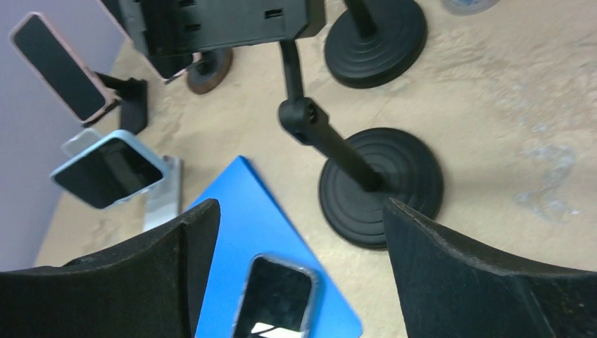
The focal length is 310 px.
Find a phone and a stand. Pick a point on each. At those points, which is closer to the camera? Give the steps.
Phone: pixel (82, 91), depth ≈ 45.9 cm
Stand: pixel (376, 40), depth ≈ 31.3 cm
Depths: 31.3 < 45.9
Answer: stand
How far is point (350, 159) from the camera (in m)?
0.211
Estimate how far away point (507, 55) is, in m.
0.260
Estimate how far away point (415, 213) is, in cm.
11.9
